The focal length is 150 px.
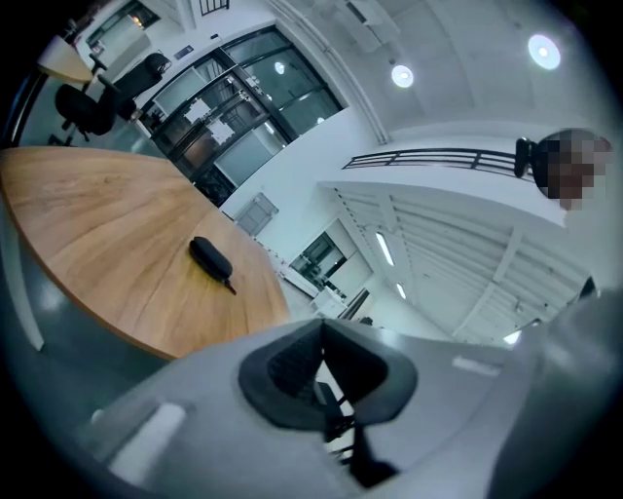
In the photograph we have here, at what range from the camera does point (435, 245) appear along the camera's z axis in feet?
6.597

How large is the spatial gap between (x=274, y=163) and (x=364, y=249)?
3.625m

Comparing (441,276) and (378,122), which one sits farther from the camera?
(378,122)

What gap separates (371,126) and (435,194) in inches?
134.39

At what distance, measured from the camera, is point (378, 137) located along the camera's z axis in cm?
335.3

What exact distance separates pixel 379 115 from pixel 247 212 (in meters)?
4.107

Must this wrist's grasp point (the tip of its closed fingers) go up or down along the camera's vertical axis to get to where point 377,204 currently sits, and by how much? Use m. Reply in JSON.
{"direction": "up", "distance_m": 0.876}

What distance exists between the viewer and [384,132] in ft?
10.187

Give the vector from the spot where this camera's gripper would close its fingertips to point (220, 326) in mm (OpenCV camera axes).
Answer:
(-226, 121, 156)

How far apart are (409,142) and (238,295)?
3.991 meters

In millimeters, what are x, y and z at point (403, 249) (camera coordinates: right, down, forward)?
(1741, 35, 2799)

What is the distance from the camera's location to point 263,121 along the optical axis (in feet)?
8.539

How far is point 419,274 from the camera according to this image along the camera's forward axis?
2965 millimetres

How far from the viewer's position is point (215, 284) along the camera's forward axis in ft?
1.177

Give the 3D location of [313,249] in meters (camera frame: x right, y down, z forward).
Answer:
(-0.165, 0.052, 4.583)

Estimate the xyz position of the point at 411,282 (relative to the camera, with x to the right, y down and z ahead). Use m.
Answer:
(2.462, 0.934, 3.511)

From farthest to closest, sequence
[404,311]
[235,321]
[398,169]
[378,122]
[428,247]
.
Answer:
[404,311] > [378,122] > [428,247] > [398,169] > [235,321]

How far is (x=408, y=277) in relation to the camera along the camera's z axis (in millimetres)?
3489

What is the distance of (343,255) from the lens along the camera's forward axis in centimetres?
502.1

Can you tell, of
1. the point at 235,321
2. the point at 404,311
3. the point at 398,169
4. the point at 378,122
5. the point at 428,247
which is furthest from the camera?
the point at 404,311

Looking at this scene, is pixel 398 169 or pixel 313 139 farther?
pixel 313 139

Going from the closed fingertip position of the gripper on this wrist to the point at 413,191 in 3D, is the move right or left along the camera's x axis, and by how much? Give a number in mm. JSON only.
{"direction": "right", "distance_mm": 1075}

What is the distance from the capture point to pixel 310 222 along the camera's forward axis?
12.085ft

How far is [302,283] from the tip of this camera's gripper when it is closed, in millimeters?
4255

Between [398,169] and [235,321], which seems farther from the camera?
[398,169]

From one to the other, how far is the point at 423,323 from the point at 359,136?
5.966 metres

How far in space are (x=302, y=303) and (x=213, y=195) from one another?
3.241 metres
